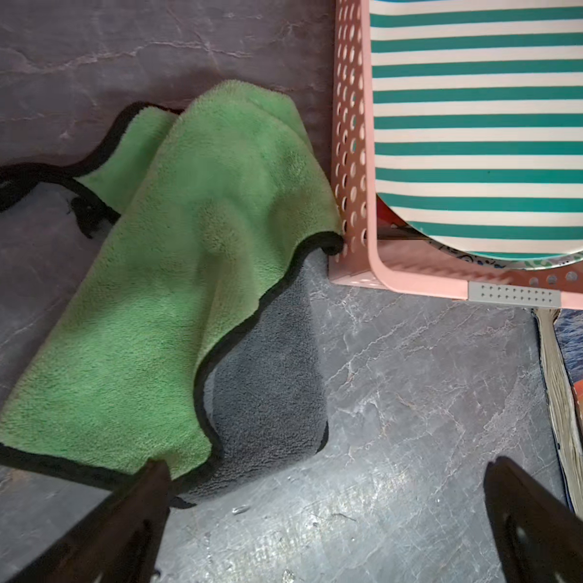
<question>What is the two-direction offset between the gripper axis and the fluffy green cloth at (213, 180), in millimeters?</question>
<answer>70 left and 53 up</answer>
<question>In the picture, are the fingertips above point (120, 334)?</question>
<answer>no</answer>
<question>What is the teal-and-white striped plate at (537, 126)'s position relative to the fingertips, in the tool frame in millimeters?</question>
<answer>151 right, 80 up and 198 forward</answer>
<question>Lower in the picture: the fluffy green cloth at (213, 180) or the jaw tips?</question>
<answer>the jaw tips</answer>
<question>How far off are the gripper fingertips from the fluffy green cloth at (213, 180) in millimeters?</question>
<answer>168</answer>
